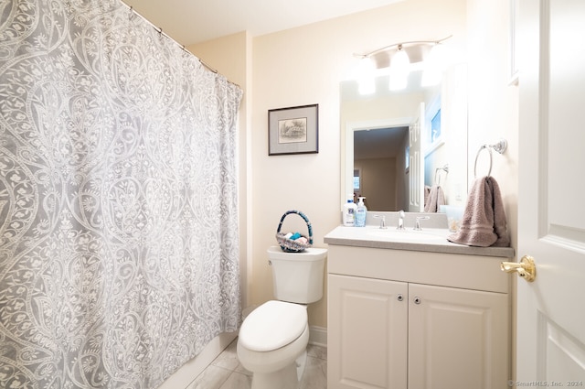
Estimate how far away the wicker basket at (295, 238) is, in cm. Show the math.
Edge pixels: (294, 209), (294, 252)
Actual span ~ 29.9 cm
Span in the image = 252 - 209 = 43 px
Focal length ~ 230 px
Depth = focal length * actual span / span in the image = 230 * 29.9 / 43 = 159.9 cm
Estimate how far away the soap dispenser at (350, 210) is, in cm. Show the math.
Edge pixels: (351, 194), (347, 226)
Actual span ~ 22.7 cm
Span in the image = sqrt((351 - 347)**2 + (226 - 194)**2) = 32 px
Depth = focal length * actual span / span in the image = 230 * 22.7 / 32 = 163.2 cm
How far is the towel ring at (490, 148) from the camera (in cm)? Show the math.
Edge pixels: (501, 139), (475, 178)
Actual span ~ 21.1 cm
Span in the image = sqrt((501 - 475)**2 + (178 - 139)**2) = 47 px
Depth = focal length * actual span / span in the image = 230 * 21.1 / 47 = 103.3 cm
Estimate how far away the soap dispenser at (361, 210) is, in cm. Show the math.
Edge pixels: (362, 196), (359, 227)
Actual span ~ 21.7 cm
Span in the image = sqrt((362 - 359)**2 + (227 - 196)**2) = 31 px
Depth = focal length * actual span / span in the image = 230 * 21.7 / 31 = 161.0 cm
